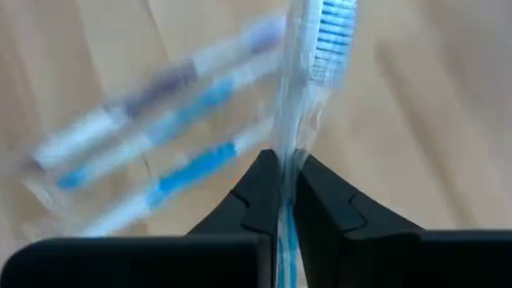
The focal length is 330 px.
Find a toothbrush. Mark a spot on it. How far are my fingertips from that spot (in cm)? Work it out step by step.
Where the fingertips would meet: pixel (290, 167), depth ~ 10.9 cm
Toothbrush: pixel (177, 119), depth ~ 20.2 cm
Forward = object depth - fingertip depth = 20.2 - 10.9 = 9.3 cm
Right of the fingertips ~ -6.0 cm
Down from the fingertips ~ -1.3 cm
Distance = sqrt(forward**2 + right**2 + down**2) = sqrt(9.3**2 + (-6.0)**2 + (-1.3)**2) = 11.1 cm
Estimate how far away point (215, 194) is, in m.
0.196
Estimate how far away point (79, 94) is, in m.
0.209
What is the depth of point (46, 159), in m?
0.196
